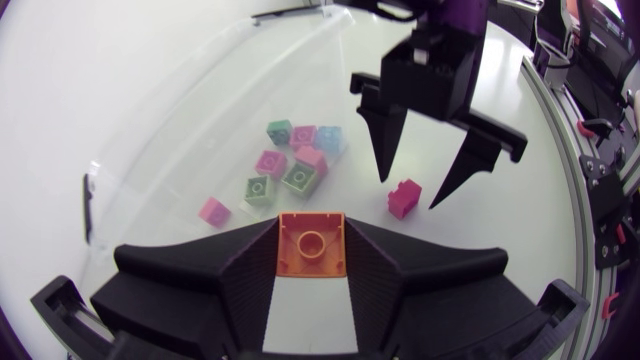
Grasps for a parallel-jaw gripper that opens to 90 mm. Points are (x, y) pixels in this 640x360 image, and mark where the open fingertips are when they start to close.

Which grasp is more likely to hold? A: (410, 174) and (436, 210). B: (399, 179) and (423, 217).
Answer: B

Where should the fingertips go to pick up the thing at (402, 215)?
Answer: [[388, 190], [418, 215]]

